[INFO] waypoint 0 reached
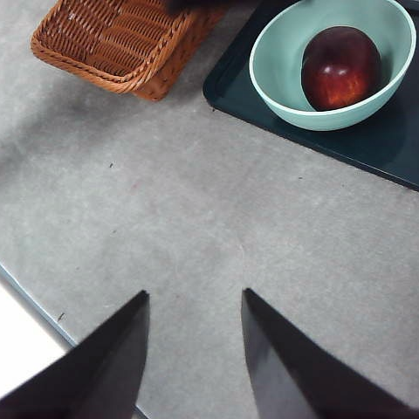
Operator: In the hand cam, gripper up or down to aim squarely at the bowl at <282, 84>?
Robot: up
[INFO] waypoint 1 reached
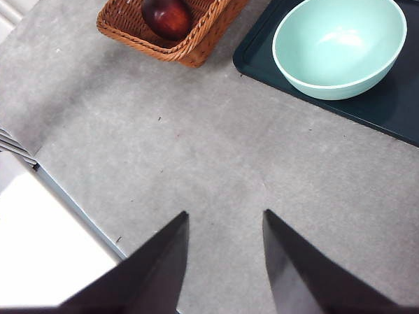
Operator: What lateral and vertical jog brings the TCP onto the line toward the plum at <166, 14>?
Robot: 3 inches left; 3 inches up
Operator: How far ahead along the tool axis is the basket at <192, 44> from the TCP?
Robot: 11 inches
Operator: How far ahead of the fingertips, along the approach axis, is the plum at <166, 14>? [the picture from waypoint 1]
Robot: 14 inches
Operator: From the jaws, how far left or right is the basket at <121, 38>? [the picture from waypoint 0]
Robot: 3 inches left
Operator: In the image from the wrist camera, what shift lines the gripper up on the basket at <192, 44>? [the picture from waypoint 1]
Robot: 1 inch left; 2 inches up
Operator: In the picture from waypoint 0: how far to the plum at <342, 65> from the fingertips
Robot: 9 inches
